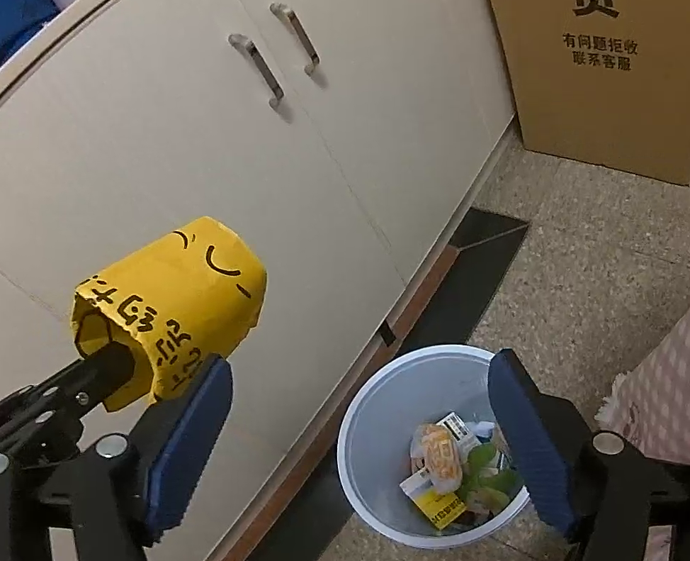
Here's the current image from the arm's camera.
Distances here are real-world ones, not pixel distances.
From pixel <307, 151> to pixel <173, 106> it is 199 millimeters.
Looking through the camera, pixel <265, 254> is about 562 millimeters away.
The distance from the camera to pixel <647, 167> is 778 millimeters.
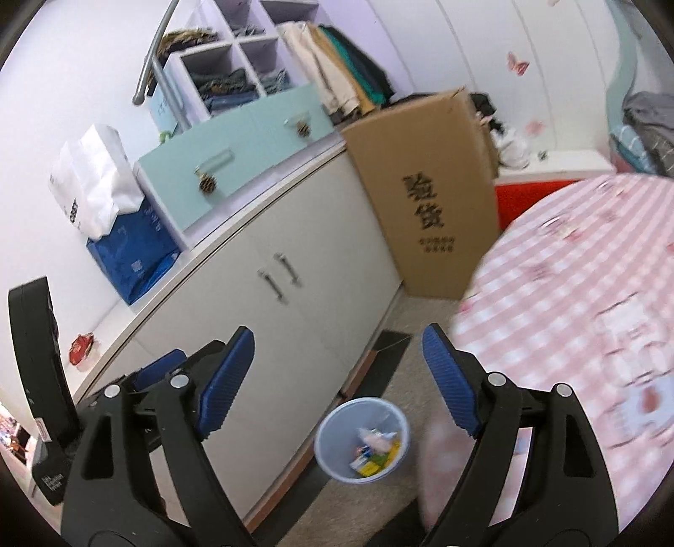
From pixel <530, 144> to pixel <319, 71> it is 1130 millimeters.
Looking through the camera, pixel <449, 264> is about 989 millimeters away.
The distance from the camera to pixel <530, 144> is 1011 millimeters.
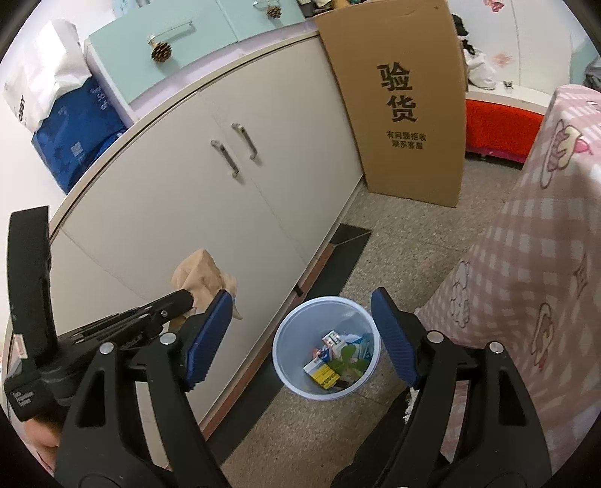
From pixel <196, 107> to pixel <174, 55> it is 197 millimeters.
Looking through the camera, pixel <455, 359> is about 58 millimeters away.
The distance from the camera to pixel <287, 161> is 650 millimeters.
